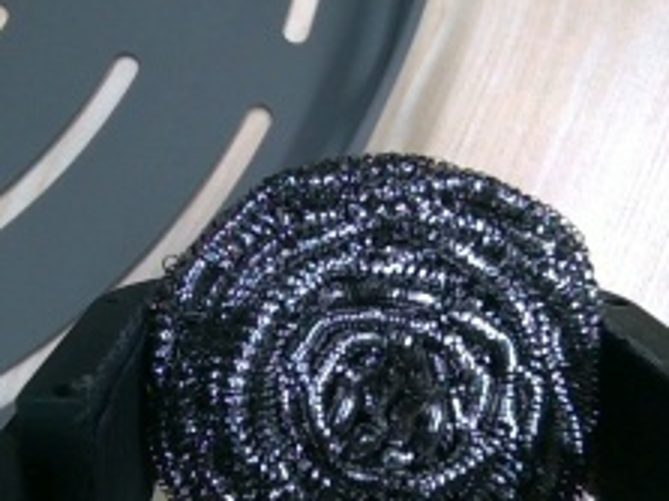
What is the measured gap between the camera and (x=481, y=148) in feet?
0.611

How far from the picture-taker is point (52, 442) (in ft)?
0.211

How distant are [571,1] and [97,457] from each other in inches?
7.31

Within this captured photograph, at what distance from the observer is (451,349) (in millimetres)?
74

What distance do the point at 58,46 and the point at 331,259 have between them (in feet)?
0.481

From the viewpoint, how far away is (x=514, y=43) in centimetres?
19.2

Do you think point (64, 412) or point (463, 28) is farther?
point (463, 28)

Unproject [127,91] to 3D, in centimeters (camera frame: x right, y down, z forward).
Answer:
(-5.9, -4.5, 18.3)

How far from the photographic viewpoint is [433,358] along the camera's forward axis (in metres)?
0.074

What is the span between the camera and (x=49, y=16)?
0.610 feet

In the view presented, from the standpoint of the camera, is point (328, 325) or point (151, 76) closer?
point (328, 325)

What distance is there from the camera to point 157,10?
0.188 meters

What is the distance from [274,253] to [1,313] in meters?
0.126

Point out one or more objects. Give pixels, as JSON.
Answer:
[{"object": "steel scourer", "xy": [376, 382]}]

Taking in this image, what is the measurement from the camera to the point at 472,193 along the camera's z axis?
0.258ft

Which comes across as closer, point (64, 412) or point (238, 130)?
point (64, 412)

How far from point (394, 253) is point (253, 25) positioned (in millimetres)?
133

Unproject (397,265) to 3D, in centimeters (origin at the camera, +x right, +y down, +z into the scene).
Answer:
(0.7, 0.2, 7.6)
